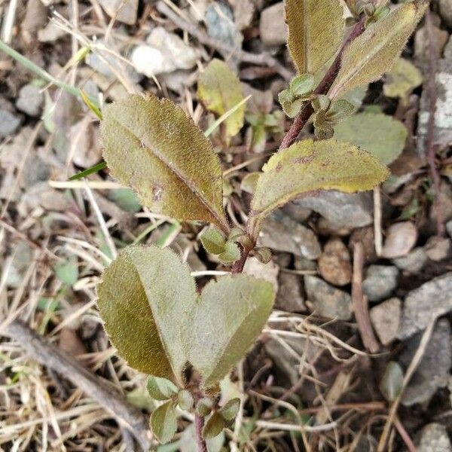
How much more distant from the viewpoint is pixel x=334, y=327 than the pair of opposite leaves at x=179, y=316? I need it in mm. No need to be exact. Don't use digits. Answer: forty-three millimetres
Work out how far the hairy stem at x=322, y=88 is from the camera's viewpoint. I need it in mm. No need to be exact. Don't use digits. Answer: one hundred forty-eight millimetres
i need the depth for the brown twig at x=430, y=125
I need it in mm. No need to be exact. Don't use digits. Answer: one hundred eighty-two millimetres
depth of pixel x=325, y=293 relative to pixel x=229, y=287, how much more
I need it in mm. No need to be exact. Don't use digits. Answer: fifty-one millimetres
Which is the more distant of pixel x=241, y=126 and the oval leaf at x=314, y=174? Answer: pixel x=241, y=126
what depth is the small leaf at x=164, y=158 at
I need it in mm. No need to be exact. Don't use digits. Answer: one hundred forty-five millimetres
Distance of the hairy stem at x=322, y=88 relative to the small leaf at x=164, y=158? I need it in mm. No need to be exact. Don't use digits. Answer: twenty-nine millimetres
